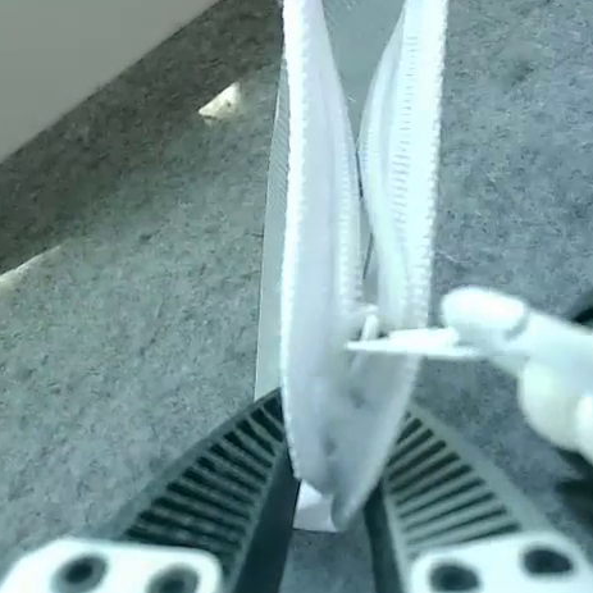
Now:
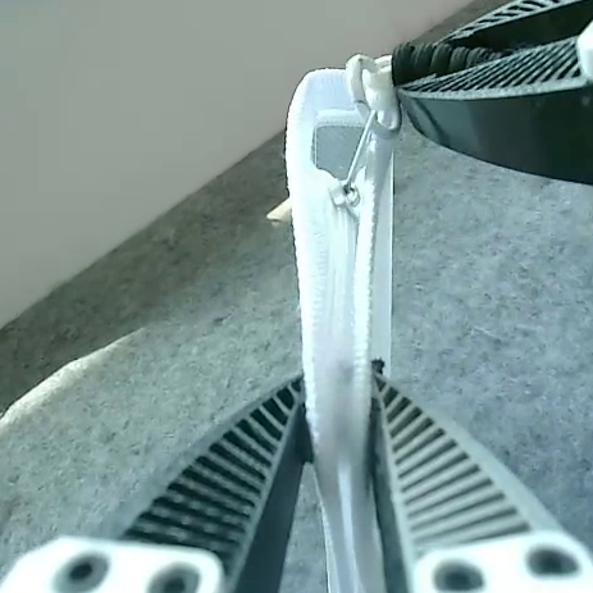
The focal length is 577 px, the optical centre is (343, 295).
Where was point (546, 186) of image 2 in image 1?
[518, 83]
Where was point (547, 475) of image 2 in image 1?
[508, 416]
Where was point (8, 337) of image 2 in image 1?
out of view
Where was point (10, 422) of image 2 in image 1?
out of view
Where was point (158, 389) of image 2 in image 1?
[79, 319]
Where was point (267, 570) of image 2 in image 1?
on the gripper
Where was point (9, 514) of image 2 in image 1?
out of view
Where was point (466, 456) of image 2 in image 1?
on the gripper
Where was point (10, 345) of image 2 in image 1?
out of view
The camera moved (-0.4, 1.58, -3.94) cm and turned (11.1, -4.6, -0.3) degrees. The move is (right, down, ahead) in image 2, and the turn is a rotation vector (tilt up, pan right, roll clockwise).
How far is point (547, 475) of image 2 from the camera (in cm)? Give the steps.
Match in image 1: (508, 416)
Lens distortion: small
Corrected for the turn = (508, 416) rotated by (-11.1, 4.6, 0.3) degrees = (571, 546)
Parallax in y = 546 - 475 = 71 px
Pixels from centre = 546 - 295 = 251 px
Depth = (focal length * move down - pixels from centre * move ahead) / parallax = (577 * 1.58 - 251 * (-3.94)) / 71 = (911.66 - (-988.94)) / 71 = 1900.6 / 71 = 26.8 cm
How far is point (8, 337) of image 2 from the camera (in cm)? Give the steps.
Match in image 1: out of view, so can't triangulate
Depth: about 43.1 cm
